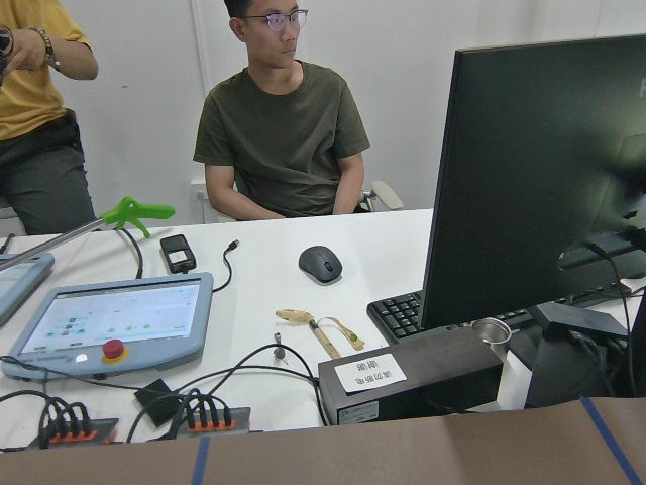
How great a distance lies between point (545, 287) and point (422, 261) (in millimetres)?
366

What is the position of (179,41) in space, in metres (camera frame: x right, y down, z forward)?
(-0.636, -0.872, 2.044)

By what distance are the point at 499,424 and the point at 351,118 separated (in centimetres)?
109.6

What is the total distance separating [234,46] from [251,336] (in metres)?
1.685

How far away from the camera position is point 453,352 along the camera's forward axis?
62.1cm

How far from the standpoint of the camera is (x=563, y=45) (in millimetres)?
418

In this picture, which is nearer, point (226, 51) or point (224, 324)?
point (224, 324)

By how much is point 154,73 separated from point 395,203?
1323 mm

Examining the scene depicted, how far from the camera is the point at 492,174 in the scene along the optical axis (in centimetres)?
46.4

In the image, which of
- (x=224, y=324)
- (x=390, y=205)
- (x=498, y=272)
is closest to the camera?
(x=498, y=272)

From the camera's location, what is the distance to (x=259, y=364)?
2.328 ft

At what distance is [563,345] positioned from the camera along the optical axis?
657mm

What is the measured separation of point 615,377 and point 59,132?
1509 mm

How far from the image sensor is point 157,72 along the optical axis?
2.097m

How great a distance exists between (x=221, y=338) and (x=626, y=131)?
0.622 meters

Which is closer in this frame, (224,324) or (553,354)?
(553,354)

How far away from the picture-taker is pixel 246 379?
68.5 cm

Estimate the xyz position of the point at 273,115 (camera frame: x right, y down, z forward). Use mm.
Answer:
(-150, -368, 1371)

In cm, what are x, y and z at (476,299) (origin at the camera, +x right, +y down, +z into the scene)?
(18.2, 7.0, 55.8)

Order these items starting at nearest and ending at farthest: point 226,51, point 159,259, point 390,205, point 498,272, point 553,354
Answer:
point 498,272 → point 553,354 → point 159,259 → point 390,205 → point 226,51

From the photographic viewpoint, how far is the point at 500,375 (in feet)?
1.994

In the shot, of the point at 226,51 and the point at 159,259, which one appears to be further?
the point at 226,51

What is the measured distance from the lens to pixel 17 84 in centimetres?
132.0
